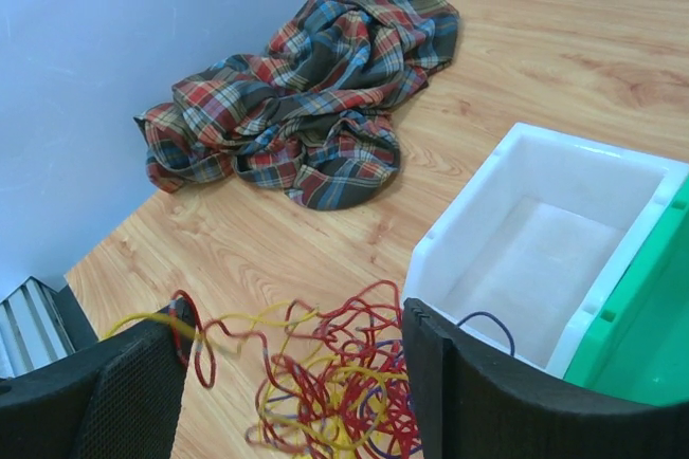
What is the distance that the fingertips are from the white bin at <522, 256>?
Approx. 29.1 cm.
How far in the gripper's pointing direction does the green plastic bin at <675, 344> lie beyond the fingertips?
Approx. 6.8 cm.
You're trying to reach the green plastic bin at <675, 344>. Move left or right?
Right.
